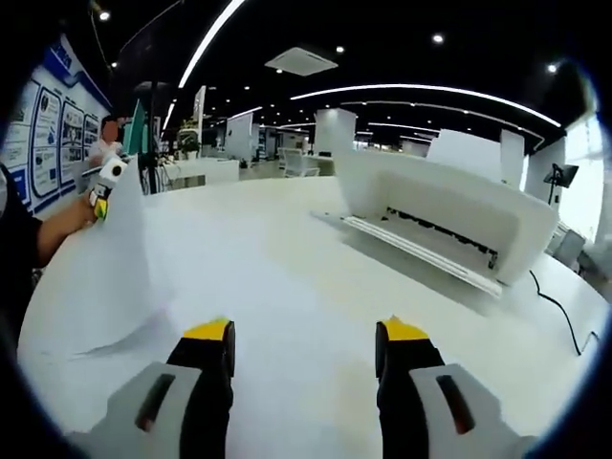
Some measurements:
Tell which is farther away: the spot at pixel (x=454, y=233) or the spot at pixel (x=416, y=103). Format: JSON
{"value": "spot at pixel (x=416, y=103)"}

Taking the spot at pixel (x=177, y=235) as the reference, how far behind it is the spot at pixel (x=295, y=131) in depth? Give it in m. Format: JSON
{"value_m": 4.77}

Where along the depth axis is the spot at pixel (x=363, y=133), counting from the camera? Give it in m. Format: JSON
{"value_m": 5.10}

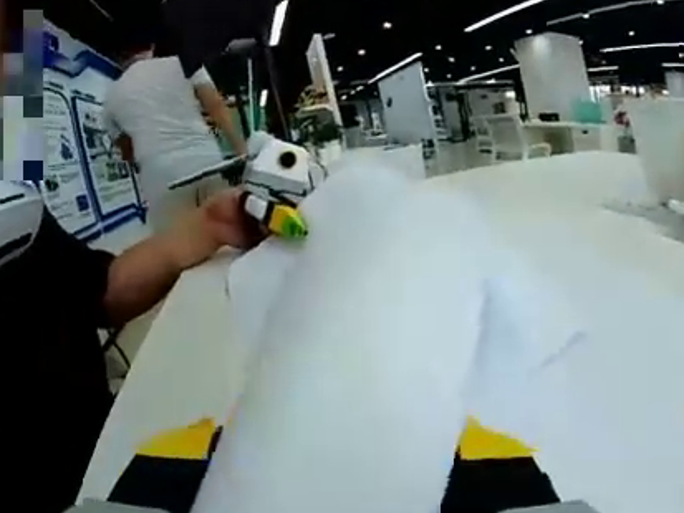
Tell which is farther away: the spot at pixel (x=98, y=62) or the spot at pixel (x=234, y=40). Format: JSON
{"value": "spot at pixel (x=98, y=62)"}

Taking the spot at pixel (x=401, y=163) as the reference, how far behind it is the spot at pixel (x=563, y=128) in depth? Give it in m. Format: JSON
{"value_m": 0.82}

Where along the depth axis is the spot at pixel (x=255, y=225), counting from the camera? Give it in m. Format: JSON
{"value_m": 0.46}

